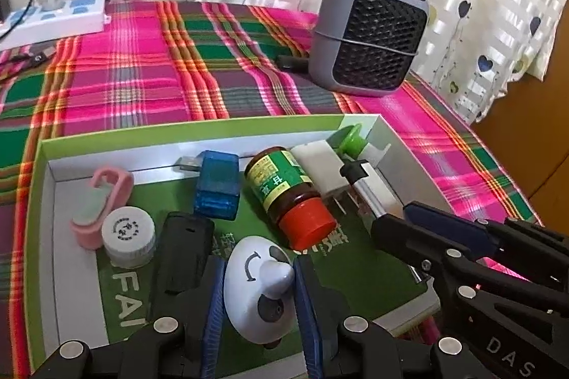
Reading the photo left to right like a line of English text, do you come to the white cap at pixel 128,232 before or after the photo's centre?

Before.

Knock the pink clip into the bottle at pixel 288,194: which way does the bottle at pixel 288,194 go on camera, right or left?

Right.

A hand reaching in from which edge of the photo is more likely to knock the pink clip, right or left?

Left.

Would a rightward swipe starting at the white cap at pixel 128,232, as seen by the camera, head toward the bottle at pixel 288,194?

Yes.

